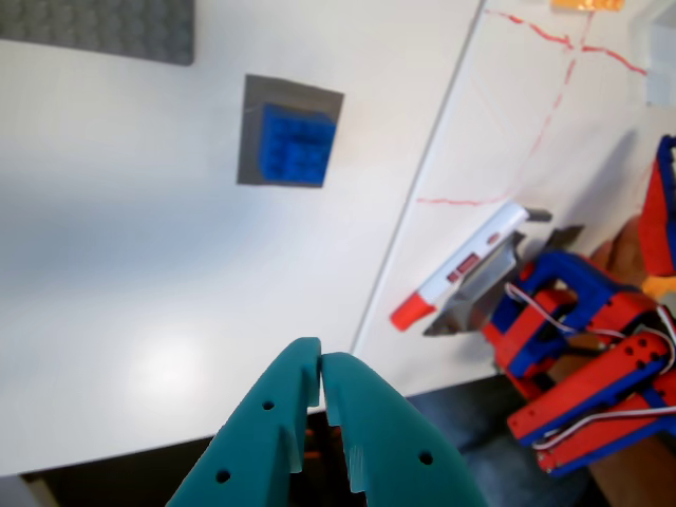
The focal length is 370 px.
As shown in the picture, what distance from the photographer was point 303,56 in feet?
0.53

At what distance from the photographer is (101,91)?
0.14 metres

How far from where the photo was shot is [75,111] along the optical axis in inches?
5.68

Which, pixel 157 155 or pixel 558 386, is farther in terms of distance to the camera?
pixel 558 386

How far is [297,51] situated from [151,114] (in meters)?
0.07

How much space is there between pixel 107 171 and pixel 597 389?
30.4 centimetres

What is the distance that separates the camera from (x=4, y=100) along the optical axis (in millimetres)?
135

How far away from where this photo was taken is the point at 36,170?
0.498ft

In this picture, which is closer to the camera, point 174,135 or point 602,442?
point 174,135

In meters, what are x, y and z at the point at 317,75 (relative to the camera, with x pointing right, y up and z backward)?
(-0.012, 0.080, -0.169)

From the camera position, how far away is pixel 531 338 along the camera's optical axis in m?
0.29

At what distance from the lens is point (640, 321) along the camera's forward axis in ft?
0.77

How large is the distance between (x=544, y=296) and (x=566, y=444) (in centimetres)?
10.3

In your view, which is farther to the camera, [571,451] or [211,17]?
[571,451]

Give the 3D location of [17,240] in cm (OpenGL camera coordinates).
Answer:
(-14.6, 0.5, -16.5)

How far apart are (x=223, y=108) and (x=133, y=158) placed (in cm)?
4.5

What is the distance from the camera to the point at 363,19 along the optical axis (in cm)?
16.3

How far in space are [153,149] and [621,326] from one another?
0.28 meters

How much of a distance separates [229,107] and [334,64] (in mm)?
51

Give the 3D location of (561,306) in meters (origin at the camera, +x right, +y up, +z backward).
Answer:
(0.163, -0.042, -0.280)

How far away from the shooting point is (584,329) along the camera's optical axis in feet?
0.85
